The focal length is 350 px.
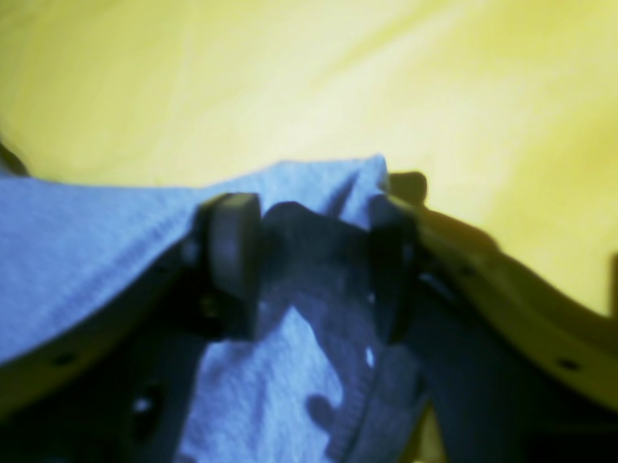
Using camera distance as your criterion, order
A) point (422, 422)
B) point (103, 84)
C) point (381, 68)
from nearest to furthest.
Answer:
point (422, 422) → point (381, 68) → point (103, 84)

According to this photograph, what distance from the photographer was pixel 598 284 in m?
0.101

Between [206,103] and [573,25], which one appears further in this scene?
[206,103]

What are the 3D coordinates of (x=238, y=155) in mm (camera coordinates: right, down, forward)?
(-35, -38, 177)

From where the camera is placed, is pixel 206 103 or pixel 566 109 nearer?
pixel 566 109

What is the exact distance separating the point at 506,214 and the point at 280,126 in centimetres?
10.4

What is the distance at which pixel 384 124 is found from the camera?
142 mm

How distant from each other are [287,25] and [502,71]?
0.105m

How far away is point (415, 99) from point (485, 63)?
0.026m

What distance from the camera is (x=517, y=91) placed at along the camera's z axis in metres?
0.119

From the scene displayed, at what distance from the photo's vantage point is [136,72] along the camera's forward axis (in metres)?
0.232

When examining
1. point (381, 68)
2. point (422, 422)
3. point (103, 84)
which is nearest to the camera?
point (422, 422)

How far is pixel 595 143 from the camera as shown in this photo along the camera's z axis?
10.7cm

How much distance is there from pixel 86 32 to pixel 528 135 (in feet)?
1.045

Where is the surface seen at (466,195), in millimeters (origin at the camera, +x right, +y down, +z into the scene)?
(55, -13, 123)

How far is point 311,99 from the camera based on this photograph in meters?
0.161

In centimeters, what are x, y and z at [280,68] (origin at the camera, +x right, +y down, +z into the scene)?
(-1.4, -8.0, 17.3)

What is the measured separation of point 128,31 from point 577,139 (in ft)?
0.898

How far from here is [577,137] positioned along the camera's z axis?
109 mm

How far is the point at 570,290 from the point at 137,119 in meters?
0.238

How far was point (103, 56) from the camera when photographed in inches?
10.06

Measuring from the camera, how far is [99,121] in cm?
24.3

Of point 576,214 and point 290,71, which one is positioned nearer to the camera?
point 576,214
